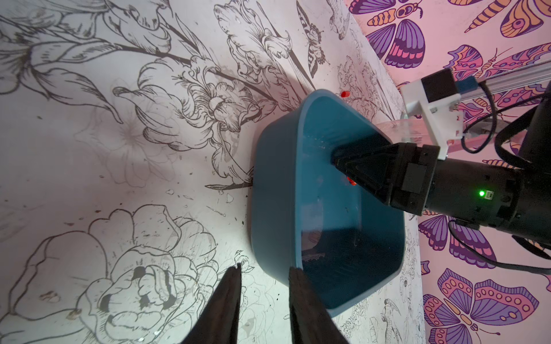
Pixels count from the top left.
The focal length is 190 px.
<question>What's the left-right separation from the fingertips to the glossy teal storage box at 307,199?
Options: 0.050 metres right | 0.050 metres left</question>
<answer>0.050 metres right</answer>
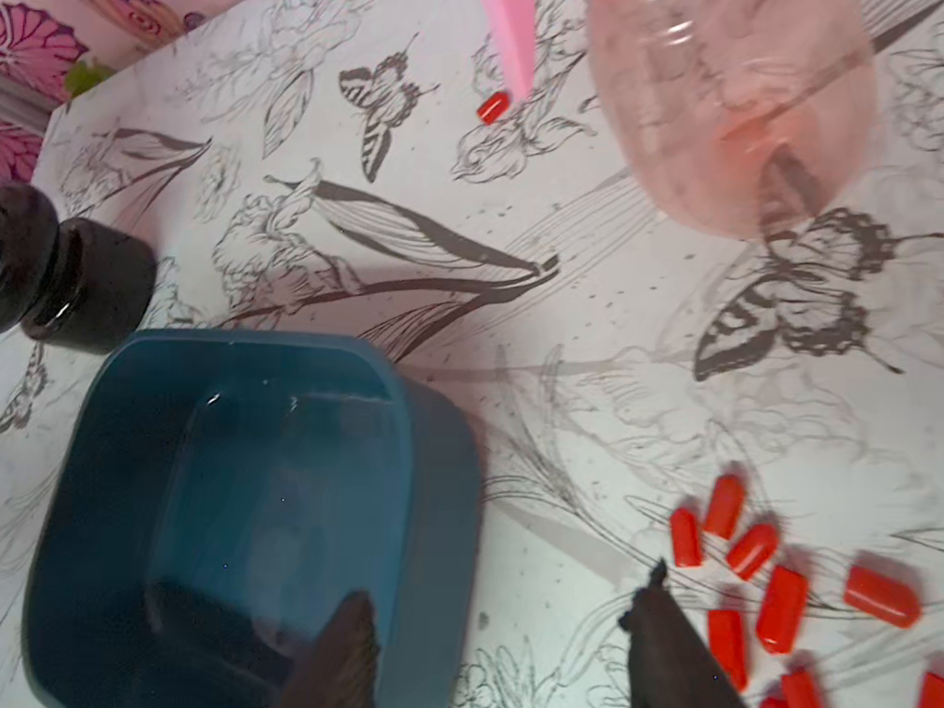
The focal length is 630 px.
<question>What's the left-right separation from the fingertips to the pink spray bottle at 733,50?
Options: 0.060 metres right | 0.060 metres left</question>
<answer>0.060 metres right</answer>
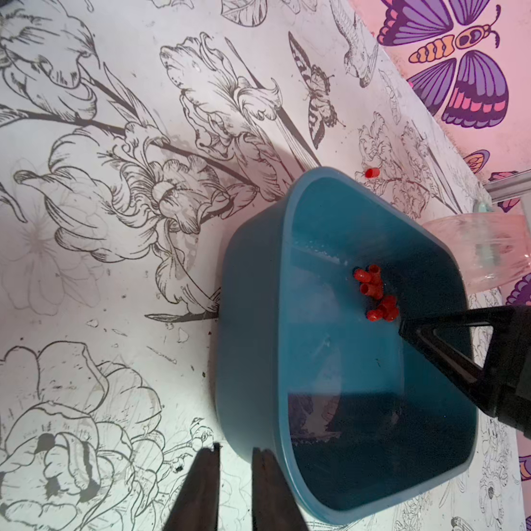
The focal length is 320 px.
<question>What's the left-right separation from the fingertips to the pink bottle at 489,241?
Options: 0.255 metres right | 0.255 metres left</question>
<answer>0.255 metres right</answer>
